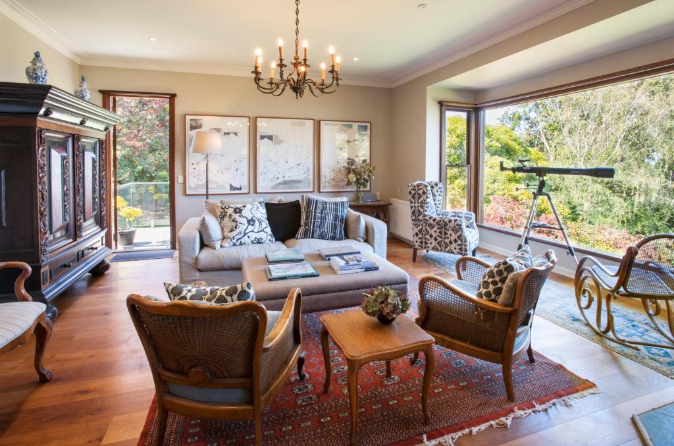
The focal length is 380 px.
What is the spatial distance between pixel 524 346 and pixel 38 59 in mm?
4169

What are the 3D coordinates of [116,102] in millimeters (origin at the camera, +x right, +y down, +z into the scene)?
(-3196, -1743, 5434)

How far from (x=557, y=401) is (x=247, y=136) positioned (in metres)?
5.12

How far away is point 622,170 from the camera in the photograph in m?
3.98

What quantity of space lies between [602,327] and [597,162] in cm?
214

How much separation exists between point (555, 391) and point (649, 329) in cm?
145

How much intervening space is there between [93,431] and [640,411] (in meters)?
2.74

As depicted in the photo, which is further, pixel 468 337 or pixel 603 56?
pixel 603 56

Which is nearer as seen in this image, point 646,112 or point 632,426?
point 632,426

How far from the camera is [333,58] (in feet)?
9.37

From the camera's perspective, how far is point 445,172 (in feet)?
19.0

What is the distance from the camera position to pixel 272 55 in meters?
4.98

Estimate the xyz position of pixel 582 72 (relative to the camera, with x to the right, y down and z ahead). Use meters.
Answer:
(2.77, -1.69, 4.23)

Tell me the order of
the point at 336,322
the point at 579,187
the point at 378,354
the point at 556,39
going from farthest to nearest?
the point at 579,187
the point at 556,39
the point at 336,322
the point at 378,354

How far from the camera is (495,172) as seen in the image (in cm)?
565

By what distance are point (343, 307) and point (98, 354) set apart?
1701 millimetres

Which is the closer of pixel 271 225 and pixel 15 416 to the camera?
pixel 15 416

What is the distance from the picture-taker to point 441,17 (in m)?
3.72

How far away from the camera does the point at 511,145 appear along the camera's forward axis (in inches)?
211

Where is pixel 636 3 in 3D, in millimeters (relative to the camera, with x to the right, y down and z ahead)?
(2274, -1662, 2848)

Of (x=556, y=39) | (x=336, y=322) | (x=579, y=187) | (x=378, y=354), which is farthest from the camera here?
(x=579, y=187)

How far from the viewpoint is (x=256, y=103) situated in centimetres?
582

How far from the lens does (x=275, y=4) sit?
136 inches
